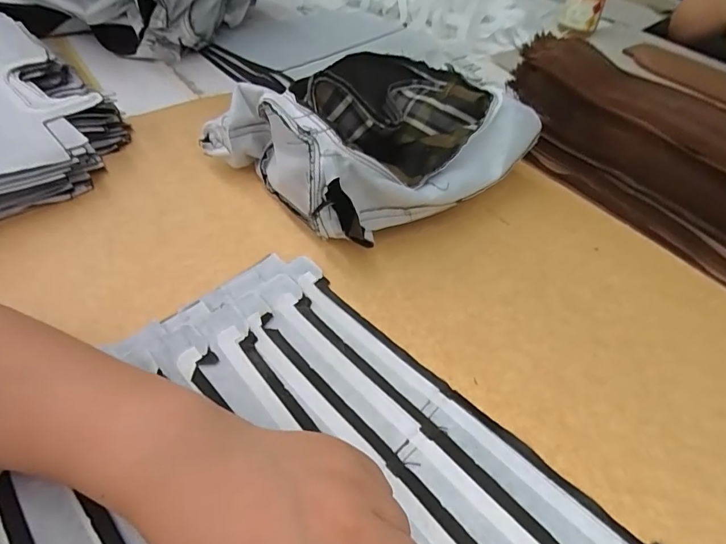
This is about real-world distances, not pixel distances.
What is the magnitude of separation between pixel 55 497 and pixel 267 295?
170 millimetres

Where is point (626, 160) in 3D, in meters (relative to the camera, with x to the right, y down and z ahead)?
(0.249, -0.105, 0.423)

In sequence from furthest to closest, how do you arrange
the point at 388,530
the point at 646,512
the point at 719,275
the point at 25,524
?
the point at 719,275, the point at 646,512, the point at 25,524, the point at 388,530

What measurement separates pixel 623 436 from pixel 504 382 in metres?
0.079

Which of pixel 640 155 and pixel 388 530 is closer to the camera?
pixel 388 530

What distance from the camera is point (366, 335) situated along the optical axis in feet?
1.072

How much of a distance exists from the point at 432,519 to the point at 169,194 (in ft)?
1.159

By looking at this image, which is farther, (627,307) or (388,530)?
(627,307)

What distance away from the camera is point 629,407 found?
304 mm

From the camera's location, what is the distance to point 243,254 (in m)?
0.373

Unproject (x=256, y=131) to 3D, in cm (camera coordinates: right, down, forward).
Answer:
(-9.7, -12.9, 41.1)

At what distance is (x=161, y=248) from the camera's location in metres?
0.373

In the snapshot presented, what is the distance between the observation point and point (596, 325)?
35.0cm

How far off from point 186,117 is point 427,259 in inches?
13.02

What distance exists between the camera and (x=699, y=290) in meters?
0.390

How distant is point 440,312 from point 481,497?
0.132 m

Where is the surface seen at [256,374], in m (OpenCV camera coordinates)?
(-0.070, 0.068, 0.298)

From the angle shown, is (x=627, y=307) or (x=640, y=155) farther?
(x=640, y=155)

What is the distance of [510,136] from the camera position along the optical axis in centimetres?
41.0

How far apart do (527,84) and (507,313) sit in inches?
12.07

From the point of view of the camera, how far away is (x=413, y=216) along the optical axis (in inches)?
15.11

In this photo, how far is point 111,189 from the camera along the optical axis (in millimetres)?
419

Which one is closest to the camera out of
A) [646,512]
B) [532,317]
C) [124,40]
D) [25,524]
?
[25,524]
